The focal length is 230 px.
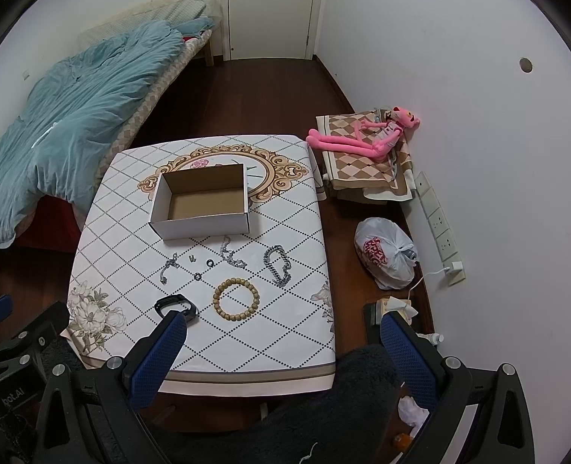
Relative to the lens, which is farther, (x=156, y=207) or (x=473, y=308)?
(x=473, y=308)

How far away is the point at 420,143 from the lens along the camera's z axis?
30.03 inches

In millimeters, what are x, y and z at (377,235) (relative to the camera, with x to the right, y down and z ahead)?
(338, 10, 808)

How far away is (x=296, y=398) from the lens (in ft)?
1.011

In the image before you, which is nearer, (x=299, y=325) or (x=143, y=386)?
(x=143, y=386)

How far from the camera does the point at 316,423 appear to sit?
0.261 m

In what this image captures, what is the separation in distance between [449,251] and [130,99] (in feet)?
4.075

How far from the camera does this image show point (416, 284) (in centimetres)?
82.4

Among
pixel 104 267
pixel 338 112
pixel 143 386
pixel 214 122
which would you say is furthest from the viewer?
pixel 338 112

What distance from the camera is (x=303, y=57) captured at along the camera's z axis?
1.986m

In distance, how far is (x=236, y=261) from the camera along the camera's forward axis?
0.411 m

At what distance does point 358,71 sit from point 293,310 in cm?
146.1

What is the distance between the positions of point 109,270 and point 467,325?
996mm

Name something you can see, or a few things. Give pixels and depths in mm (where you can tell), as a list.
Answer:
- open white cardboard box (202,226): 397 mm
- thick silver chain bracelet (278,264)
- wall power strip (439,224): 704 mm
- wooden bead bracelet (236,299)
- pink plush toy (376,151)
- patterned table (116,246): 404 mm

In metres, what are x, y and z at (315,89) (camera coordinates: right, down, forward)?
(0.248, -1.159, 1.626)

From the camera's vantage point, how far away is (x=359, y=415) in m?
0.264

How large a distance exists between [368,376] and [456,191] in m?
0.637

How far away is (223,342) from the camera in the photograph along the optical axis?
340mm
